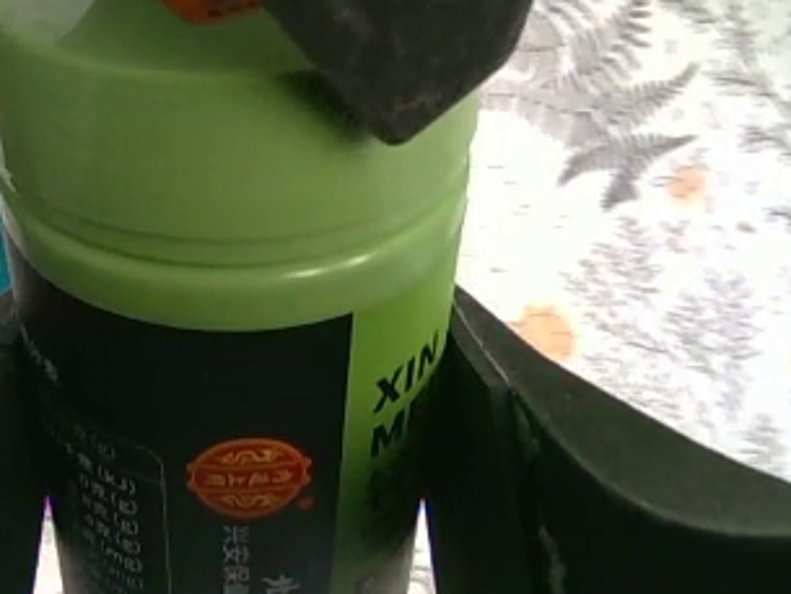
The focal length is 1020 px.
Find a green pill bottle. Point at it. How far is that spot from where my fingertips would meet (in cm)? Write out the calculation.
Where the fingertips would meet: at (240, 296), depth ≈ 14.9 cm
Green pill bottle: at (234, 263), depth ≈ 8.6 cm
Ahead = object depth - fingertip depth = 8.6 - 14.9 = -6.3 cm
Right of the fingertips ≈ 0.0 cm
Down from the fingertips ≈ -1.1 cm
Total distance = √(ahead² + right² + down²) = √((-6.3)² + 0.0² + (-1.1)²) = 6.4 cm
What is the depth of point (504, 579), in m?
0.10
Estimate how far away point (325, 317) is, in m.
0.09
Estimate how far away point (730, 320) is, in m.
0.36
